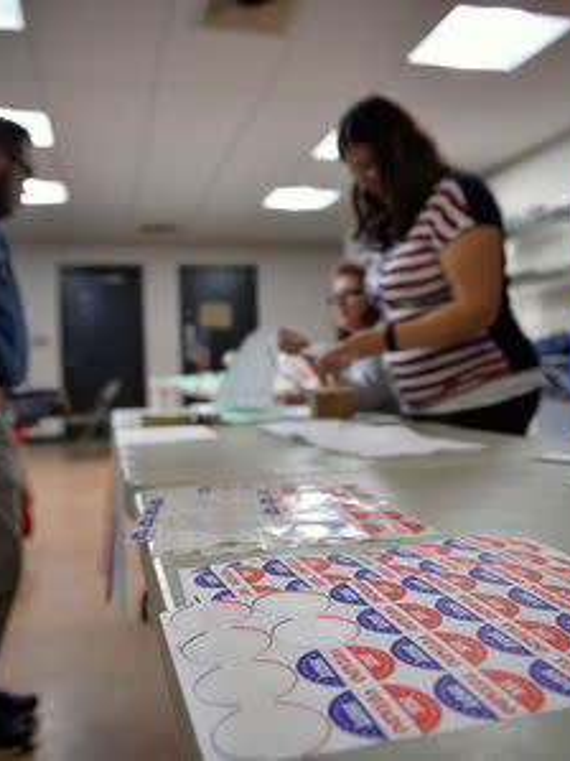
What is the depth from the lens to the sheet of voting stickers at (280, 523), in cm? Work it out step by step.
Opposite edges: (131, 536), (420, 521)
True size across the line of sight ≈ 26.2 cm
Size in pixels = √((420 − 131)² + (536 − 521)²) = 289 px
Focal length ≈ 650 px
Depth = focal length × true size ÷ size in pixels = 650 × 26.2 ÷ 289 = 58.9 cm
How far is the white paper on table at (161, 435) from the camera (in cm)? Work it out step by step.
Opposite edges: (117, 437), (216, 432)
True size across the line of sight ≈ 20.4 cm
Size in pixels = √((216 − 117)² + (437 − 432)²) = 99 px
Depth = focal length × true size ÷ size in pixels = 650 × 20.4 ÷ 99 = 133.9 cm
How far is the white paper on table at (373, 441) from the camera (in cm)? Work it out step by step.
Opposite edges: (270, 432), (481, 444)
True size across the line of sight ≈ 36.1 cm
Size in pixels = √((481 − 270)² + (444 − 432)²) = 211 px
Depth = focal length × true size ÷ size in pixels = 650 × 36.1 ÷ 211 = 111.2 cm
